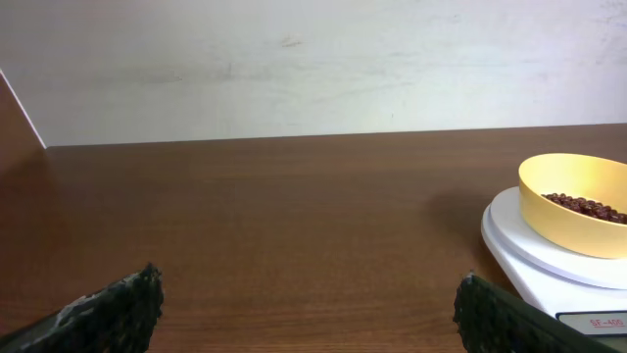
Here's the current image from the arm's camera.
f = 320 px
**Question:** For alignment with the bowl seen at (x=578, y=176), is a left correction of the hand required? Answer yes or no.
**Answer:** no

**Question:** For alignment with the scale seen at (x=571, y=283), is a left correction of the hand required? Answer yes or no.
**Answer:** no

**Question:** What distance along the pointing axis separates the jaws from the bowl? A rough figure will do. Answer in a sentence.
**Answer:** The bowl is 9 inches ahead.

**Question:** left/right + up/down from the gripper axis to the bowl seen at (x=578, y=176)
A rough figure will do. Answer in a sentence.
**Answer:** Aligning the claw with the bowl seen at (x=578, y=176) in the gripper's frame takes 11 inches to the right and 3 inches down.

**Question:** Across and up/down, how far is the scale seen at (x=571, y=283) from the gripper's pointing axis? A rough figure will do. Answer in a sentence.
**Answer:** Shift 9 inches to the right and 5 inches down.

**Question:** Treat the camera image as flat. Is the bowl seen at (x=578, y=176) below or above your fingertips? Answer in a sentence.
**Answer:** In the camera image, the bowl seen at (x=578, y=176) is above the fingertips.

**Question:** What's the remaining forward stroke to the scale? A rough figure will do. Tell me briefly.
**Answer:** 5 inches from the fingertips.

